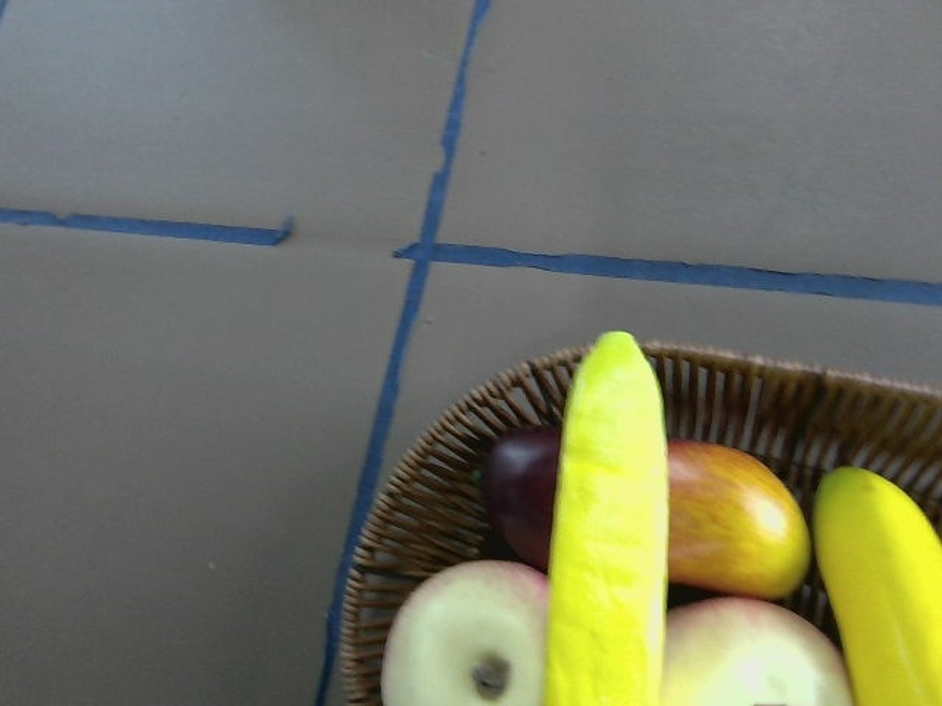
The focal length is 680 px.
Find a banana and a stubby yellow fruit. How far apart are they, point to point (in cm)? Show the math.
Banana: pixel (877, 547), depth ≈ 21.4 cm
Stubby yellow fruit: pixel (610, 521), depth ≈ 20.2 cm
Difference across the image ≈ 8.8 cm
Depth difference = 21.4 - 20.2 = 1.2 cm
Distance = sqrt(difference across the image^2 + depth difference^2) = sqrt(8.8^2 + 1.2^2) = 8.9 cm
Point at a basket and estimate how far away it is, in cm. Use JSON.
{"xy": [810, 419], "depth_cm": 26.0}
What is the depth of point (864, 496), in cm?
23.1
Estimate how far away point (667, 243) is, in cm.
32.3
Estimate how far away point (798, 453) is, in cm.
27.1
